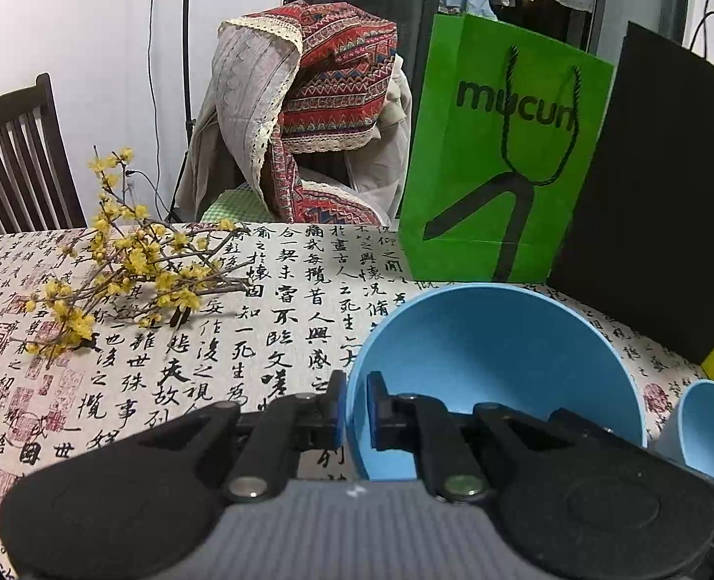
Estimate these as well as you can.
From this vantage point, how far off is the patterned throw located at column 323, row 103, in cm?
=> About 79 cm.
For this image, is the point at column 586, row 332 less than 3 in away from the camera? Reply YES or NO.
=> NO.
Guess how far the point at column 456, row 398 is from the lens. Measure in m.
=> About 0.22 m.
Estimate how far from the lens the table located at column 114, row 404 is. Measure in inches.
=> About 10 in.
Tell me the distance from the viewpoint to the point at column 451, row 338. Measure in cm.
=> About 21 cm.
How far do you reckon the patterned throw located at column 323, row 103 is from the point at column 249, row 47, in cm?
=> About 23 cm.
